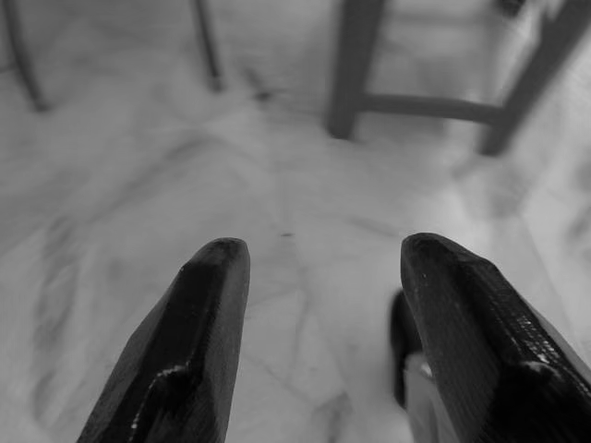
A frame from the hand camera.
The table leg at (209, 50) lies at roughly 30.1in from the camera.
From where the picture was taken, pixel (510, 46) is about 31.2in away.
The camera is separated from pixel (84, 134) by 34.0in.
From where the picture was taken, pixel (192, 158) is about 32.1in away.
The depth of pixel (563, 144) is 29.1in.
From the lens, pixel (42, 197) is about 33.5in away.
